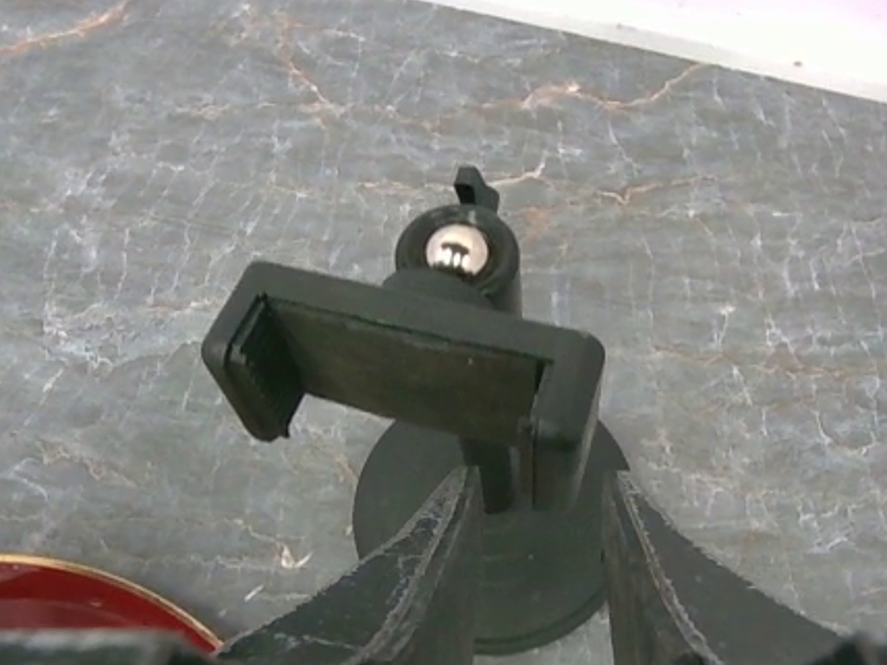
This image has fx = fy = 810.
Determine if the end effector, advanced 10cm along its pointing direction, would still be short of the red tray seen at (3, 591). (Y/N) N.
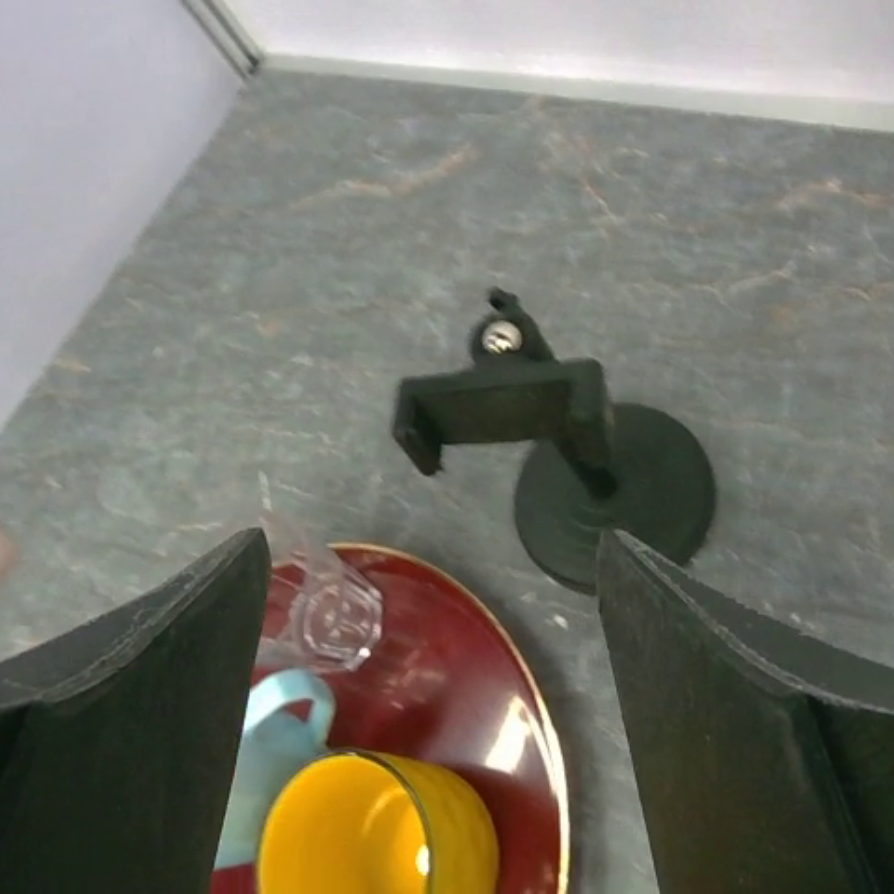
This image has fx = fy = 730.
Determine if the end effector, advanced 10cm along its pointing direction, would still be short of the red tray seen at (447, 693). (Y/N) N.
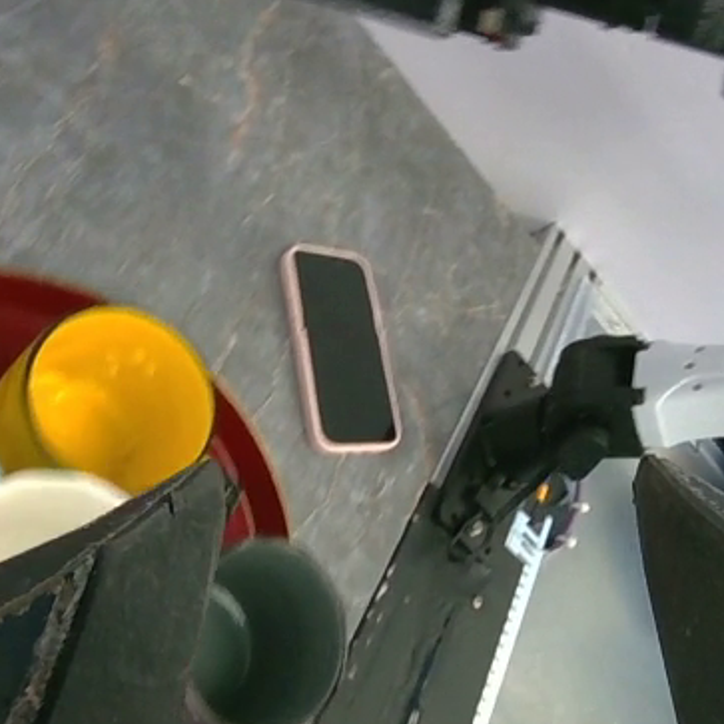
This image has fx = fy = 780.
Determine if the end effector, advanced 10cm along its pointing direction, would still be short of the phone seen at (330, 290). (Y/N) Y.
